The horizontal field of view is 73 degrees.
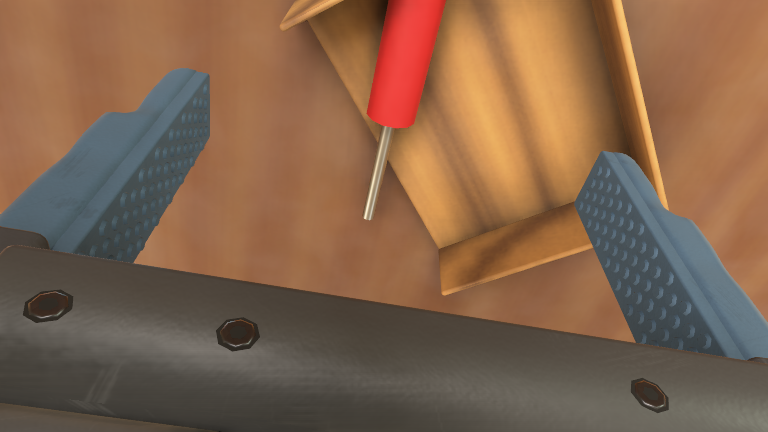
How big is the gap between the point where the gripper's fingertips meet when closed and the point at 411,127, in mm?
97

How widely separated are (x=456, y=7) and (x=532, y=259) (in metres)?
0.120

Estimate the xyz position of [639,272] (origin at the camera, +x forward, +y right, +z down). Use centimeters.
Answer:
(12.2, 6.0, 1.3)

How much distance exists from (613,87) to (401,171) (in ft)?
0.339

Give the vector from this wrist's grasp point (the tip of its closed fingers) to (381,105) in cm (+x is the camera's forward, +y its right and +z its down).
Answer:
(6.7, -0.7, -2.5)

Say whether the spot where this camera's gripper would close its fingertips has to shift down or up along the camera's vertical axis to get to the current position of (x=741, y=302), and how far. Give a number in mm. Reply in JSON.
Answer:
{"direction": "down", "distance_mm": 38}

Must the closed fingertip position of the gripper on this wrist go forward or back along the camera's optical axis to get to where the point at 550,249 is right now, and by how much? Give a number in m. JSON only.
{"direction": "forward", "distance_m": 0.098}

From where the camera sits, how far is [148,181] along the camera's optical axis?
0.356ft

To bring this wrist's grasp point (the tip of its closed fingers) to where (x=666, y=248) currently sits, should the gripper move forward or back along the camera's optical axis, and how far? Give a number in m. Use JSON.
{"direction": "back", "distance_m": 0.035}

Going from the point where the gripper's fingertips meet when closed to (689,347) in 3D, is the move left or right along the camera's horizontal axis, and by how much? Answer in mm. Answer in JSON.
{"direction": "right", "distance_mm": 53}

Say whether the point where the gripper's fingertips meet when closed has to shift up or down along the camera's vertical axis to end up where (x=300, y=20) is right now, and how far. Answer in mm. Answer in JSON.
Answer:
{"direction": "up", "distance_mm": 48}

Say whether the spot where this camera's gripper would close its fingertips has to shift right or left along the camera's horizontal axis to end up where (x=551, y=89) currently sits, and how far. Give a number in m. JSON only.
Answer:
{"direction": "right", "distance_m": 0.068}

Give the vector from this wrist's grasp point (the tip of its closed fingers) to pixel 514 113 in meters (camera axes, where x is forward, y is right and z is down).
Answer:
(0.089, 0.054, -0.026)

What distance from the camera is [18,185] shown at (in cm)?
27.9

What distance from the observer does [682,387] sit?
66 mm

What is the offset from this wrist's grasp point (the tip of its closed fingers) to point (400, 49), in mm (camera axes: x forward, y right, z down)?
(51, 0, -43)

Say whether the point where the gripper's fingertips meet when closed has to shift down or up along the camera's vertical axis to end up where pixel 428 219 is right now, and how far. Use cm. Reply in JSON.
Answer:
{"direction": "down", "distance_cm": 2.3}

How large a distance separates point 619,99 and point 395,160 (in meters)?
0.104

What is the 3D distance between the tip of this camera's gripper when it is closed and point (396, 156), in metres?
0.105

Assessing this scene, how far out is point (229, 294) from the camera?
0.064 meters
